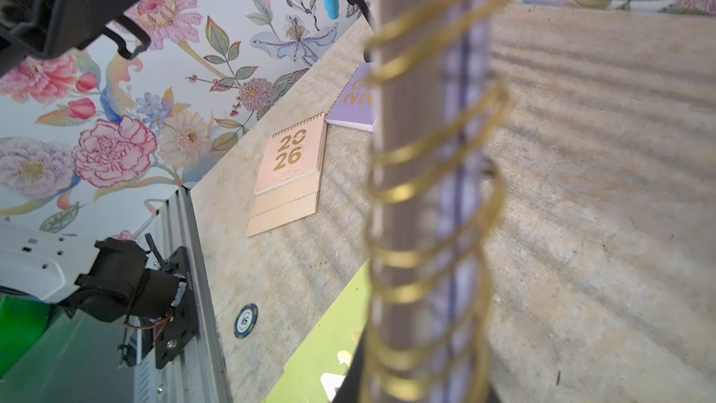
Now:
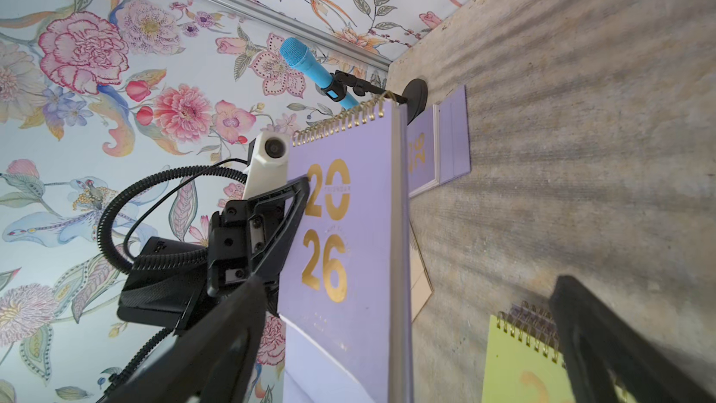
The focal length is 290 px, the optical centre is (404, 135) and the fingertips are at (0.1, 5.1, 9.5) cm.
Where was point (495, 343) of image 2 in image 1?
[360, 280]
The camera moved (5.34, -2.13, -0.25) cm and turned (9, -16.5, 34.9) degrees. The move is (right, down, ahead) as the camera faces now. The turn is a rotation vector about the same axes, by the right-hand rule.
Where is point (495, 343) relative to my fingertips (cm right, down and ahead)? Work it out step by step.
In image 1: (360, 280)
Lens distortion: small, but non-square pixels can throw off triangulation
Estimated depth ≈ 28.5 cm
Right of the camera ≈ 9.0 cm
Down from the camera ≈ 19.2 cm
From the fingertips = (right, down, depth) - fingertips = (9.0, 19.2, 28.5) - (0.1, 5.1, 9.5) = (8.9, 14.1, 19.0) cm
Is that point where the fingertips would close? no
